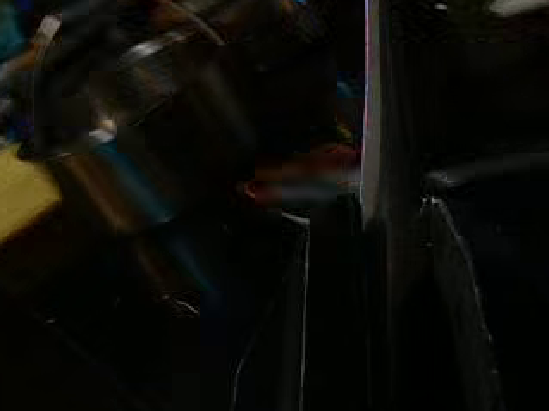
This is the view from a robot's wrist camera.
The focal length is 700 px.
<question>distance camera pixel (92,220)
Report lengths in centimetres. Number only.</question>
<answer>43.5</answer>
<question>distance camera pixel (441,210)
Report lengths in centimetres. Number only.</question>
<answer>9.2</answer>
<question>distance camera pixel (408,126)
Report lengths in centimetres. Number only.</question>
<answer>11.2</answer>
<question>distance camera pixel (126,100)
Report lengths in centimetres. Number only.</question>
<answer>46.9</answer>
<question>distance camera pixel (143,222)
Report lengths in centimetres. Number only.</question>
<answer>42.1</answer>
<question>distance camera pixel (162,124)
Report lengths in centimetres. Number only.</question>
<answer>39.7</answer>
